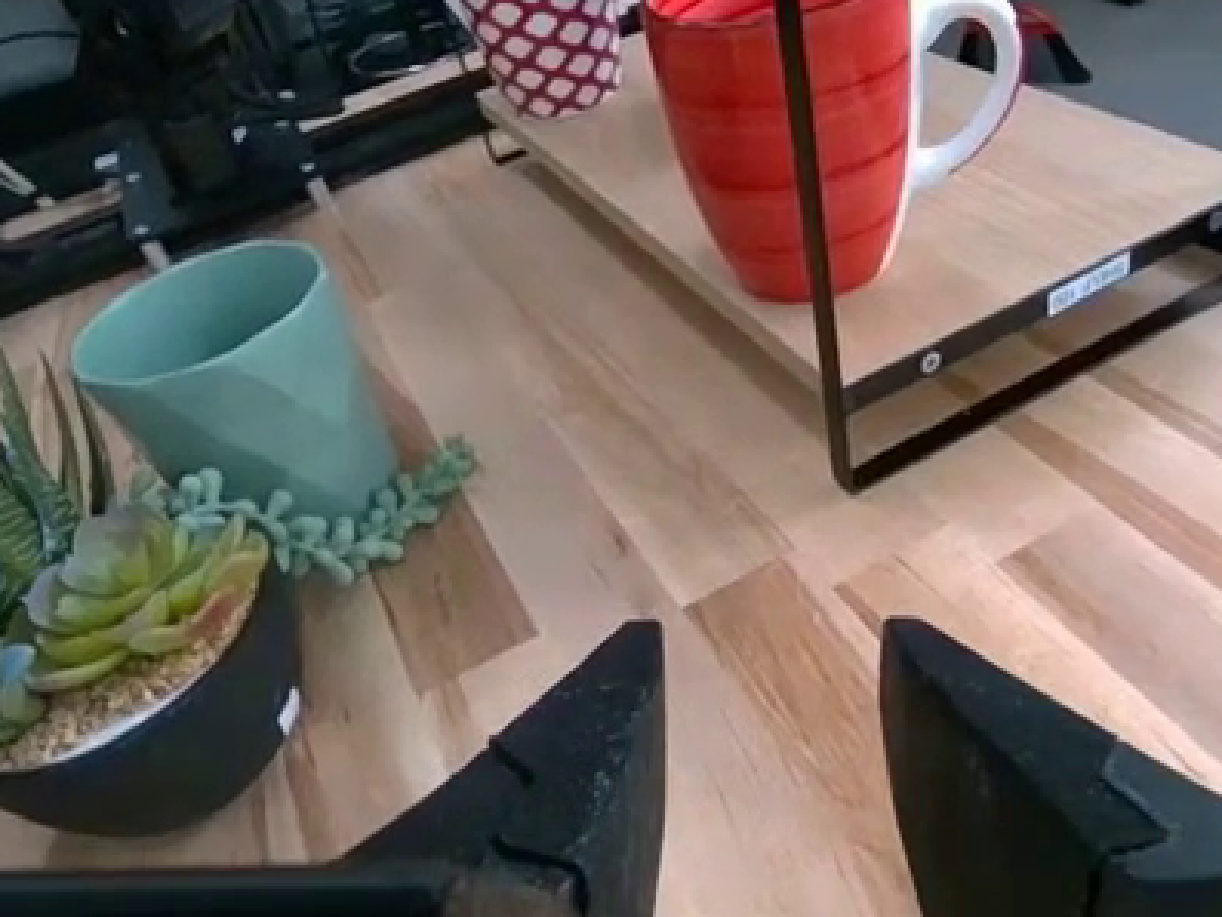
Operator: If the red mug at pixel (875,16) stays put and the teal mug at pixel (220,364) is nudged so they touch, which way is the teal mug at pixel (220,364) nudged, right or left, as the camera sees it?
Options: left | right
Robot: right
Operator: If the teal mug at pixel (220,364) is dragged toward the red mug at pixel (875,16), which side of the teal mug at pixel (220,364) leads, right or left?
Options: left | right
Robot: right
